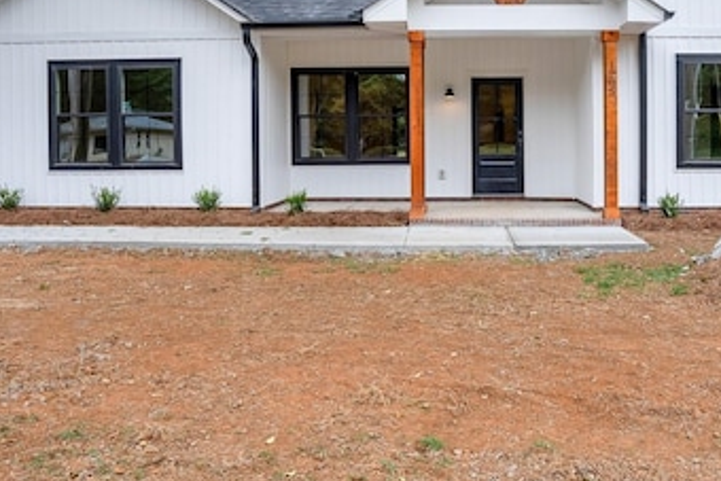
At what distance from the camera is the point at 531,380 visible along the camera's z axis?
13.8 feet

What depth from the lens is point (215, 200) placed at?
1119cm

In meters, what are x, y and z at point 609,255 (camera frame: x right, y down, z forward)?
(2.87, 0.16, 8.07)

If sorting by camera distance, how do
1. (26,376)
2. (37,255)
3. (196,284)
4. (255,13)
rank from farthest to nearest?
1. (255,13)
2. (37,255)
3. (196,284)
4. (26,376)

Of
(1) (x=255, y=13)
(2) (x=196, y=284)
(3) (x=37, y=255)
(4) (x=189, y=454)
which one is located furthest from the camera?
(1) (x=255, y=13)

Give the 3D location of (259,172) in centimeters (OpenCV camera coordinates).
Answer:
(-153, -107, 1119)

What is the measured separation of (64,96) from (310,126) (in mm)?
3958

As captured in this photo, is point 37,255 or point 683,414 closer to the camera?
point 683,414

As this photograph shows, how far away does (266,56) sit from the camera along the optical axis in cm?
1157

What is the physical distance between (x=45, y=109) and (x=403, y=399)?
32.1 feet

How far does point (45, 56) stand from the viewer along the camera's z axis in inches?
455

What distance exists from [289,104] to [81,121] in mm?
3339

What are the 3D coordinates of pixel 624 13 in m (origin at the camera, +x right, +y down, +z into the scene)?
(3.60, -3.09, 9.31)

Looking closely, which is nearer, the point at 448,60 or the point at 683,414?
the point at 683,414

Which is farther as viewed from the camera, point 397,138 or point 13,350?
point 397,138

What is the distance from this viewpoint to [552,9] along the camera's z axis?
941 cm

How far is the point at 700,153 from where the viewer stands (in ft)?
34.2

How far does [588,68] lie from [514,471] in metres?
8.99

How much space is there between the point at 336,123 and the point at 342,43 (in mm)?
1412

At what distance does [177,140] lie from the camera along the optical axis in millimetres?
11364

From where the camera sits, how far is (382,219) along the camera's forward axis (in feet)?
34.0

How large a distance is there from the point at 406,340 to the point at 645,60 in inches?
287

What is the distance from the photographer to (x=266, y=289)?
22.4ft
